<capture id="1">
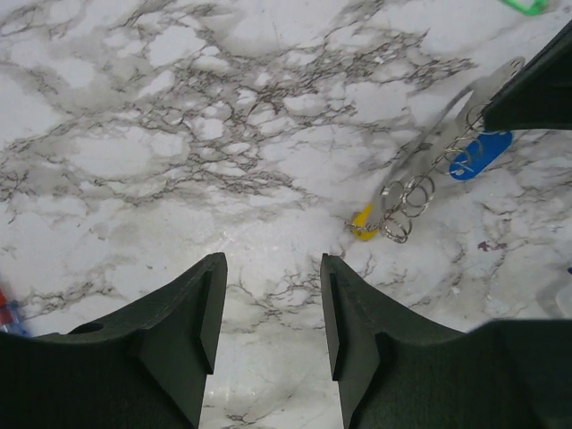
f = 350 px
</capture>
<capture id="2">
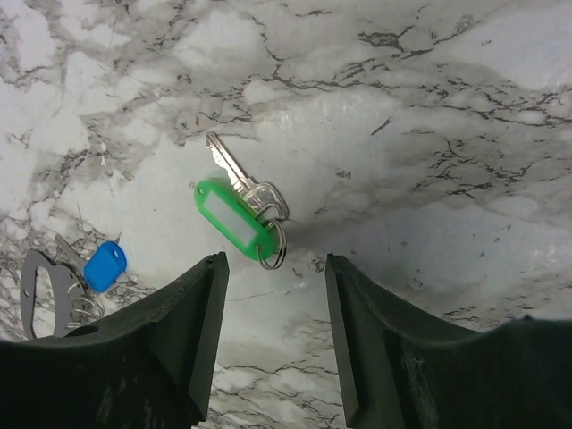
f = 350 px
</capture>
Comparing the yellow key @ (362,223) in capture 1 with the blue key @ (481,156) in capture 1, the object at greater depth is the yellow key.
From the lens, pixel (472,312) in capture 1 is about 30 cm away.
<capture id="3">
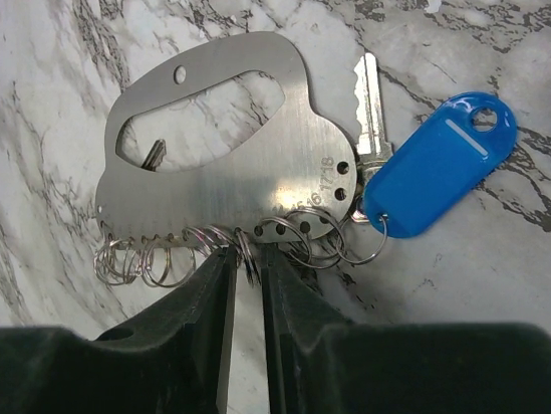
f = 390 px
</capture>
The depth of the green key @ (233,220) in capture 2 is 17 cm.
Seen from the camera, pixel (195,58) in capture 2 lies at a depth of 15 cm.
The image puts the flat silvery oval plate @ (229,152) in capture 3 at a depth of 16 cm.
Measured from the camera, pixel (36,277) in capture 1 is 32 cm away.
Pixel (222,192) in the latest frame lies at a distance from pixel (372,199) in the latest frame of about 7 cm.
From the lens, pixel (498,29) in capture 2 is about 10 cm away.
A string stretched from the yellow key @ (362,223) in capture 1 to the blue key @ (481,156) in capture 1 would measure 11 cm.
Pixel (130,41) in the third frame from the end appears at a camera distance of 35 cm.
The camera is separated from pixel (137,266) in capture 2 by 22 cm.
